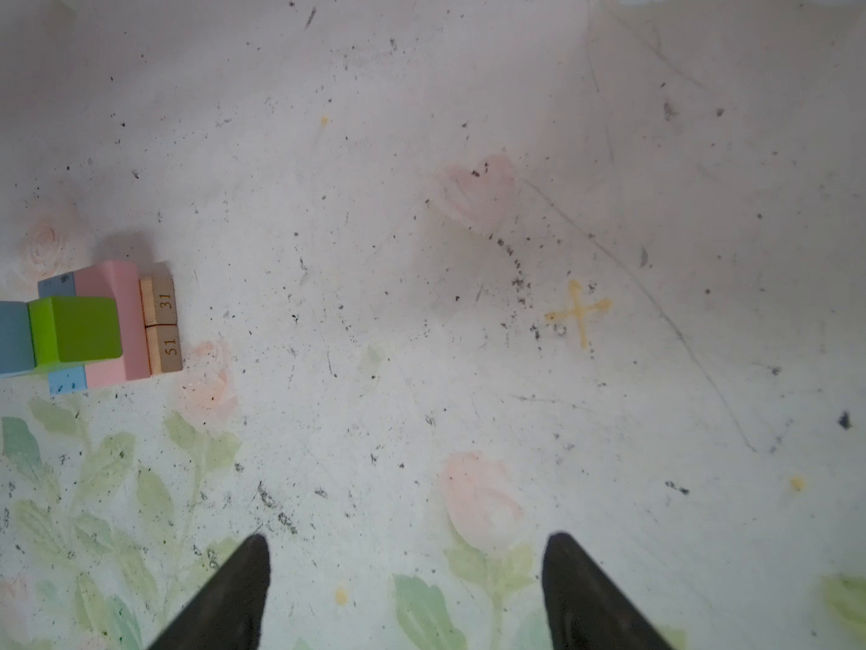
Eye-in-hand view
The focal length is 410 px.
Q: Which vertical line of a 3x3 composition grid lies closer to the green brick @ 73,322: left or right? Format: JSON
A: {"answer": "left"}
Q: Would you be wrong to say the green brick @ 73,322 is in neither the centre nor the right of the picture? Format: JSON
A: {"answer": "no"}
